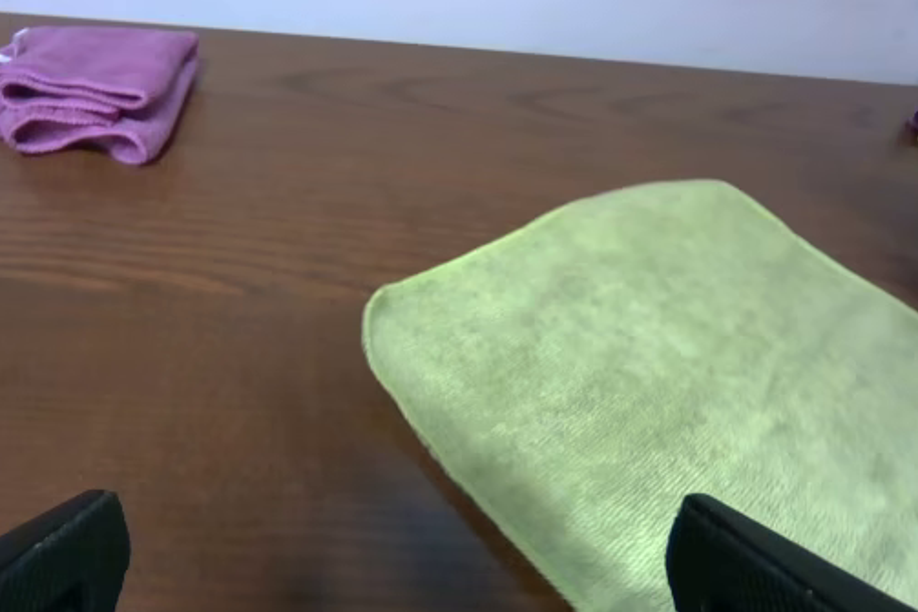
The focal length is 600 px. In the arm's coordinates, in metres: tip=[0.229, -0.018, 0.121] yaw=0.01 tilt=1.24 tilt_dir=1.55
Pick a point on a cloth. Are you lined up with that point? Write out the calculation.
Cloth: at (93, 83)
Going straight down, the gripper lands: below the picture
Gap right in the picture ~ -0.180 m
Gap up in the picture ~ 0.316 m
Picture right, in the arm's axes = (cos(yaw), sin(yaw)) = (cos(0.01), sin(0.01)) = (1.000, 0.010)
Picture up, in the arm's axes = (-sin(yaw), cos(yaw)) = (-0.010, 1.000)
Move = gap right * picture right + gap up * picture up = -0.180 * (1.000, 0.010) + 0.316 * (-0.010, 1.000) = (-0.183, 0.314) m
Target = tip + move = (0.229, -0.018) + (-0.183, 0.314) = (0.046, 0.296) m
Distance to move = sqrt((-0.183)**2 + 0.314**2) = 0.363 m
Lined up (within 0.02 m)? 0.363 >= 0.02, so no
